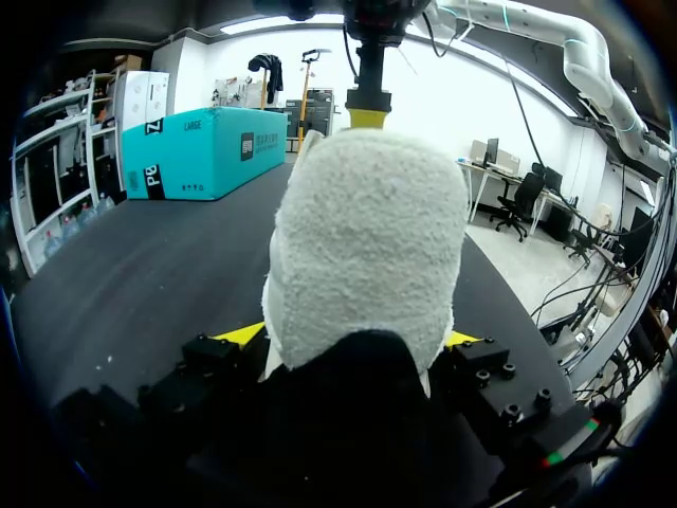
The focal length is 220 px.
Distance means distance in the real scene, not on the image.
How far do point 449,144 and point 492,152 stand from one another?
26.87 inches

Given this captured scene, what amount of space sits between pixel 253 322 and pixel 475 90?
3774mm

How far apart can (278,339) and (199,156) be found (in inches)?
13.46

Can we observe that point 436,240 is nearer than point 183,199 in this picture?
Yes

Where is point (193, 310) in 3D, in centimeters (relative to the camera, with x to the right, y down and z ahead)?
(-11.2, 4.7, 13.0)

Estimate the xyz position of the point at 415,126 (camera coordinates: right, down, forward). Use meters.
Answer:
(0.960, -1.679, 2.692)

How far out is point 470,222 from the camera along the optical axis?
2.694m

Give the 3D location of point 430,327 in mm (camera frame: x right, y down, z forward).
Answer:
(28, 27, 68)

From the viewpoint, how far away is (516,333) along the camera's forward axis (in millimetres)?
139

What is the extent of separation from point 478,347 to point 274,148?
2.013 feet

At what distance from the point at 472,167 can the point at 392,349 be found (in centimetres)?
292.9

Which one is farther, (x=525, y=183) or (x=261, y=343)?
(x=525, y=183)

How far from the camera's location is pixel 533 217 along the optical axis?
271.9 cm

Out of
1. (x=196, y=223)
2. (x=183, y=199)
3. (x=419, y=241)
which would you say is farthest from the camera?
(x=183, y=199)

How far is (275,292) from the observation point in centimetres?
7.2

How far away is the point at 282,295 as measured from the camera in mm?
66

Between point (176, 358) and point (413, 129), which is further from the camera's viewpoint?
point (413, 129)

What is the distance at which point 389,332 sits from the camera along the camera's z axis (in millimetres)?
64

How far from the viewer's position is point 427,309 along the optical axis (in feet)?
0.216

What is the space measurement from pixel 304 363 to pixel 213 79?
4.109 m

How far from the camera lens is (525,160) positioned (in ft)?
9.071

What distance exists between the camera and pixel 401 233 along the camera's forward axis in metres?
0.060

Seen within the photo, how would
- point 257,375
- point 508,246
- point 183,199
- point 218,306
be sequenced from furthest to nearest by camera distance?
point 508,246 > point 183,199 > point 218,306 > point 257,375
